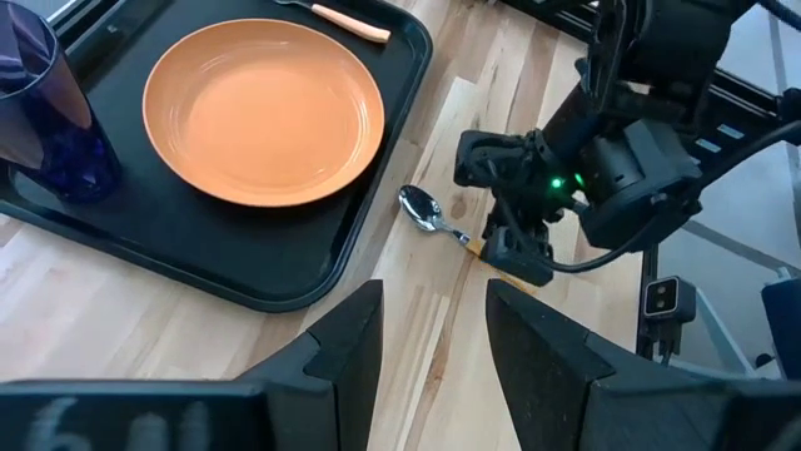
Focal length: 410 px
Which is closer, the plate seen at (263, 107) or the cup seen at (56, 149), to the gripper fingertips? the cup
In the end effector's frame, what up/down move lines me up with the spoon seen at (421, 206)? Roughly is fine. 81 mm down
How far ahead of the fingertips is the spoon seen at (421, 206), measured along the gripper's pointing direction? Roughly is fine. 357 mm
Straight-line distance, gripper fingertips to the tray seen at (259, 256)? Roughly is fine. 340 mm
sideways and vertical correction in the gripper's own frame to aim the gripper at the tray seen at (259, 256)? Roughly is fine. 157 mm left, then 111 mm down
